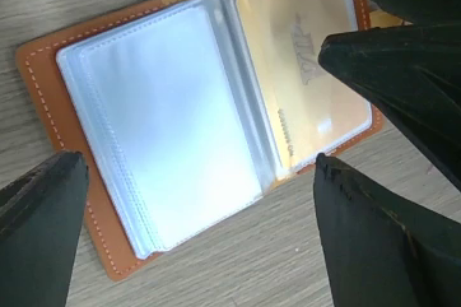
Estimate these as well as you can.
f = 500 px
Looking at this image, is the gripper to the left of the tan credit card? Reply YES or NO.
YES

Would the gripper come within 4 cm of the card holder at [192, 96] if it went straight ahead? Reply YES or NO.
YES

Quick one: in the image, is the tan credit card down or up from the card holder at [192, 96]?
up

